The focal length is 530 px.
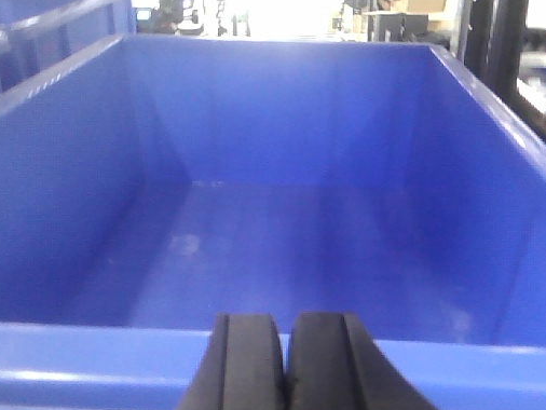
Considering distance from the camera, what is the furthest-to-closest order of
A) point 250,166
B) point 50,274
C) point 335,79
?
point 250,166 > point 335,79 > point 50,274

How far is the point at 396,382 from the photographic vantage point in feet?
0.281

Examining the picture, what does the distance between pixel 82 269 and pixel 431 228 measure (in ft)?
1.053

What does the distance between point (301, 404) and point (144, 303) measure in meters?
0.383

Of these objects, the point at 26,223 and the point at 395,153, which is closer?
the point at 26,223

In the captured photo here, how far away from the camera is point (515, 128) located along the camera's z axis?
34.2cm

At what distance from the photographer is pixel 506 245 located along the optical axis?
0.324 meters

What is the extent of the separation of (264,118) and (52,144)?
0.254m

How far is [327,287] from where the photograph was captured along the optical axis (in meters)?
0.468

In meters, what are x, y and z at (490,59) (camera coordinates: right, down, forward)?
(0.349, -0.233, 0.856)

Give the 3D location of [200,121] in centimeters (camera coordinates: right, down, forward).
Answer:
(-8.4, -9.6, 61.2)

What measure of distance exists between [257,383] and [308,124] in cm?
54.0

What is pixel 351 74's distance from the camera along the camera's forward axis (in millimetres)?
584

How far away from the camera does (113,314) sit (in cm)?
43.2

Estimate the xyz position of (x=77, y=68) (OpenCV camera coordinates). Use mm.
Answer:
(-168, -117, 464)

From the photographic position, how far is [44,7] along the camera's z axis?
998mm

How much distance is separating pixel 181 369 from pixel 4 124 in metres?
0.275

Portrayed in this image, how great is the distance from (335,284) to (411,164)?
0.660ft

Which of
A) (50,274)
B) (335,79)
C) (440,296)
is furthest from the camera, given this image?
(335,79)

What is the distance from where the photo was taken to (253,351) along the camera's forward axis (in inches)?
3.72

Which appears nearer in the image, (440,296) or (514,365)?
(514,365)

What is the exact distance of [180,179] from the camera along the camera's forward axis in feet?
2.113
